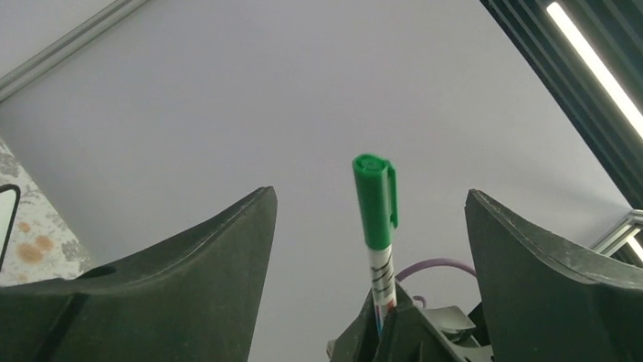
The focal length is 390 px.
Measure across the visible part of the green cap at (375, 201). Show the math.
Actual span ≈ 1.4 cm
Edge pixels: (359, 204), (396, 198)
Span in the image = √((396 - 359)² + (204 - 198)²) = 37 px
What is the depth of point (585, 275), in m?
0.071
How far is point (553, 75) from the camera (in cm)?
294.6
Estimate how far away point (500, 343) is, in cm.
10.8
